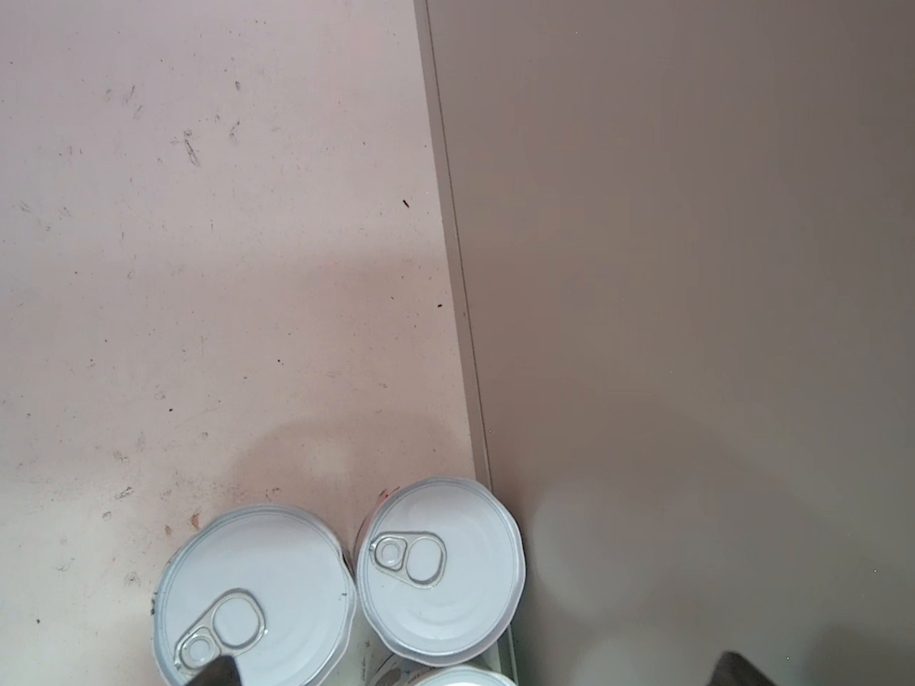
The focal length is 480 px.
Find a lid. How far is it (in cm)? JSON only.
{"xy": [255, 591], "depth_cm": 19.1}
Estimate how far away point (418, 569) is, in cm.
20.9
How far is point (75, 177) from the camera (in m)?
0.26
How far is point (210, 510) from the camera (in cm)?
24.6
